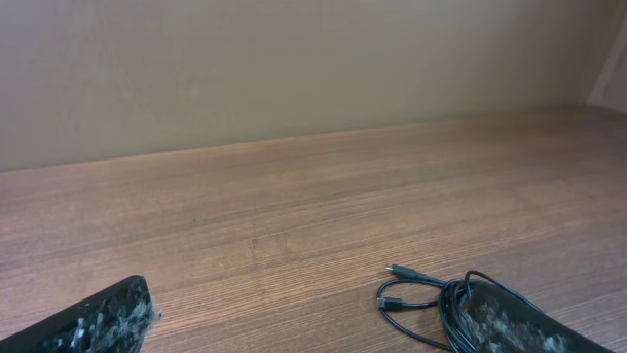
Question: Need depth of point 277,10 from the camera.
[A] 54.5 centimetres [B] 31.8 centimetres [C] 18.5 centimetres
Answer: A

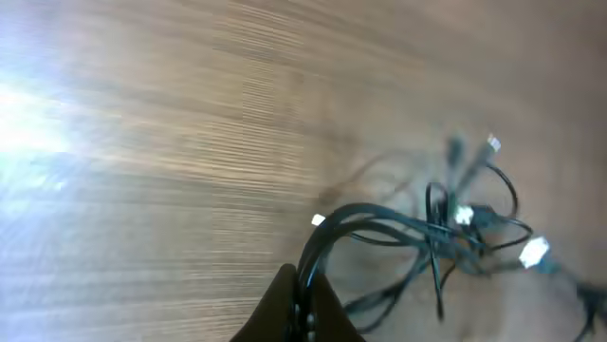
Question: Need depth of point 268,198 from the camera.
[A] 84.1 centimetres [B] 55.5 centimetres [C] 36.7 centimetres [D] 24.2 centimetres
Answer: D

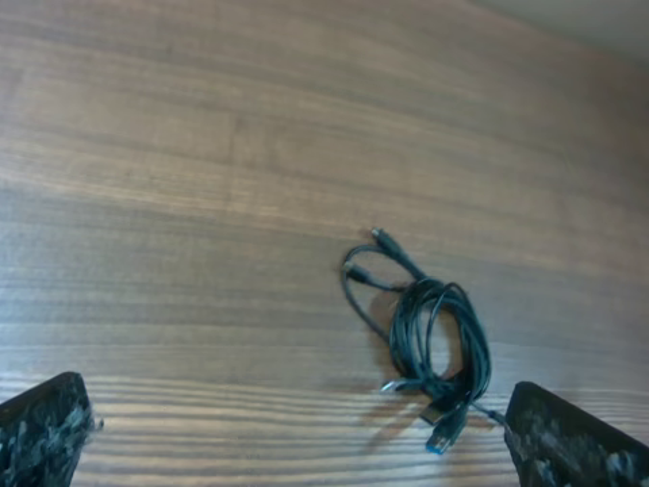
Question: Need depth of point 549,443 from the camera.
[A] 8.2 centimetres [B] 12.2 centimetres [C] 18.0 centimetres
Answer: A

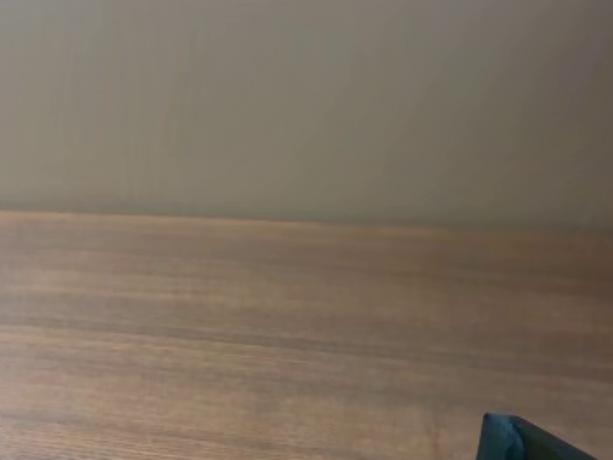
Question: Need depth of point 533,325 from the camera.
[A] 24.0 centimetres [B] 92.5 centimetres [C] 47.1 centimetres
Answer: C

